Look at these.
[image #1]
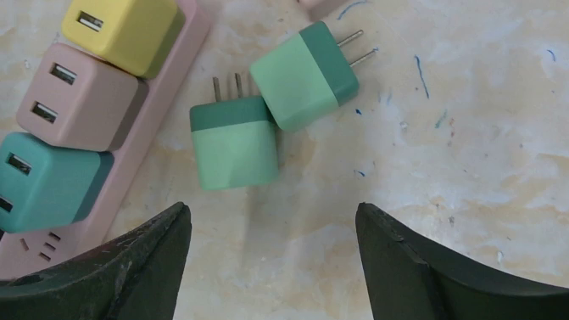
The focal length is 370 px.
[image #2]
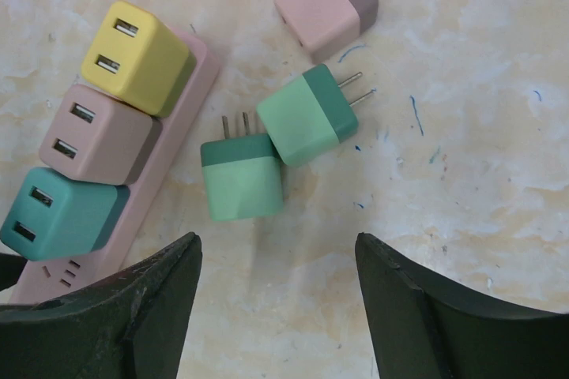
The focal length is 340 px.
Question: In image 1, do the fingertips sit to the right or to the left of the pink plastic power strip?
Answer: Right.

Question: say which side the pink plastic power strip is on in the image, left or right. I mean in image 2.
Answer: Left.

